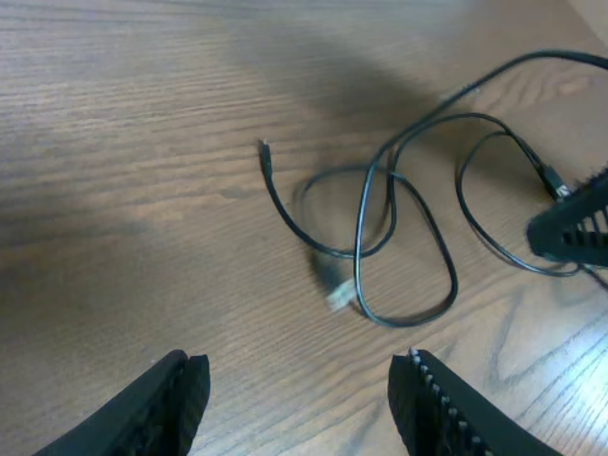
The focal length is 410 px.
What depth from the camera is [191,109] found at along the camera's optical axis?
0.342 metres

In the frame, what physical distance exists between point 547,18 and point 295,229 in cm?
70.8

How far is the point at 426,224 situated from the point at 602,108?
488mm

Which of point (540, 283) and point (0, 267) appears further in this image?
point (540, 283)

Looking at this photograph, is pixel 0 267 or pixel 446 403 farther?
pixel 0 267

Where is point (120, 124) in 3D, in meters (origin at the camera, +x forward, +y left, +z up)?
(0.310, 0.139, 0.078)

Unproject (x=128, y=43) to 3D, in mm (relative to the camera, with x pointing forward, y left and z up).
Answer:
(346, 149, 156)

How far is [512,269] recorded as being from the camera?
410 millimetres

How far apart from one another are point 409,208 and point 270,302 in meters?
0.171

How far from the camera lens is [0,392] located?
0.702ft

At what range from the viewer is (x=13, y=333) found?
22.7cm

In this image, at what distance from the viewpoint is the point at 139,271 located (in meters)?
0.269

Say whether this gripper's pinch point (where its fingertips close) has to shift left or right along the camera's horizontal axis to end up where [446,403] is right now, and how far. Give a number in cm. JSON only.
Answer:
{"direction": "right", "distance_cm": 2.7}

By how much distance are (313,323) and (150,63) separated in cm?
25.4

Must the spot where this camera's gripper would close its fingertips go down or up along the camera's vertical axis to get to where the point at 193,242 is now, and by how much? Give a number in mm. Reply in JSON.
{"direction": "up", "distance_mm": 23}

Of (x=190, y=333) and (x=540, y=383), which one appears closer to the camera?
(x=190, y=333)

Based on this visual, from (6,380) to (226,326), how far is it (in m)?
0.123

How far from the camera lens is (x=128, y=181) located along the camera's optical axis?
0.961ft

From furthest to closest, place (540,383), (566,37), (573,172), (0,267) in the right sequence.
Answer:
1. (566,37)
2. (573,172)
3. (540,383)
4. (0,267)

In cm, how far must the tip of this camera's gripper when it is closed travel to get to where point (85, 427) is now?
4.6

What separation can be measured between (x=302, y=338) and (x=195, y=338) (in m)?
0.075

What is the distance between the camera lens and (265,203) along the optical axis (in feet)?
1.084

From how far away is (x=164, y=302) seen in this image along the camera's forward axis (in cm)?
26.6

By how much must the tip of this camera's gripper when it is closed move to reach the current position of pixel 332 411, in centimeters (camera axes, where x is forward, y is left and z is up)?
(18.4, -2.1, -9.1)

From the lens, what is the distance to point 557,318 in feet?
1.329

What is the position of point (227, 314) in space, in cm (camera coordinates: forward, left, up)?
(27.9, 5.2, -5.9)

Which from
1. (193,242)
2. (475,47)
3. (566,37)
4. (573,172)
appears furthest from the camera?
(566,37)
